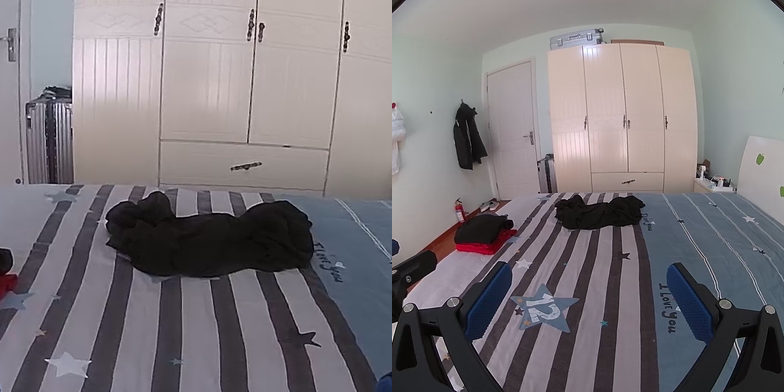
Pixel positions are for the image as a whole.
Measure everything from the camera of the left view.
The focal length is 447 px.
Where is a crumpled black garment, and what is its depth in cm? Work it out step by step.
Pixel: (208, 243)
Opposite edges: (107, 233), (311, 237)
Apparent size = √((311 − 107)² + (237 − 233)²) = 204 px
Real size ≈ 47.7 cm
Distance = focal length × real size / apparent size = 447 × 47.7 / 204 = 104.5 cm
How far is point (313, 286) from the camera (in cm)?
90.5
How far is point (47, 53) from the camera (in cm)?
225.3
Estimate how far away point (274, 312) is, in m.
0.81
